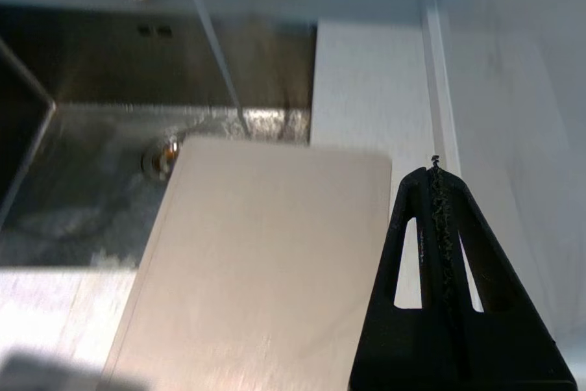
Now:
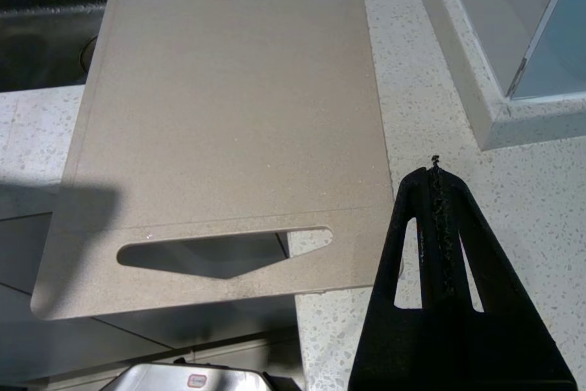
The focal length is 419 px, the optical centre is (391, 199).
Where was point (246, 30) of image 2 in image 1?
[281, 231]
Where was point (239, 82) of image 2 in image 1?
[265, 291]
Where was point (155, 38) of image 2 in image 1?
[202, 229]
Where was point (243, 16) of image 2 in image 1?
[280, 214]
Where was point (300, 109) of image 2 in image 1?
[312, 331]
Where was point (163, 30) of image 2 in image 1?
[210, 221]
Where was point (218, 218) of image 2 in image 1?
out of view
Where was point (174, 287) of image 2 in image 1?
out of view
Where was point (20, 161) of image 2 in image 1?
[72, 347]
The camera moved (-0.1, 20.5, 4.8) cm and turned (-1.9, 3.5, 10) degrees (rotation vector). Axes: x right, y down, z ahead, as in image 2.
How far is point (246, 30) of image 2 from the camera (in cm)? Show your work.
Match in image 1: (281, 231)
Lens distortion: small
With the camera's turn undone = (281, 231) rotated by (1.9, -3.5, -10) degrees = (260, 239)
Parallax in y = 239 - 30 = 209 px
Pixels from centre = 239 - 199 = 40 px
Depth = (focal length · move down - pixels from centre · move ahead) / parallax = (419 · 20.5 - 40 · 4.8) / 209 = (8589.5 - 192) / 209 = 8397.5 / 209 = 40.2 cm
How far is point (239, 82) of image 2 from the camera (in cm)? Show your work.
Match in image 1: (265, 291)
Lens distortion: small
With the camera's turn undone = (265, 291) rotated by (1.9, -3.5, -10) degrees = (255, 301)
Parallax in y = 301 - 82 = 219 px
Pixels from centre = 301 - 199 = 102 px
Depth = (focal length · move down - pixels from centre · move ahead) / parallax = (419 · 20.5 - 102 · 4.8) / 219 = (8589.5 - 489.6) / 219 = 8099.9 / 219 = 37.0 cm
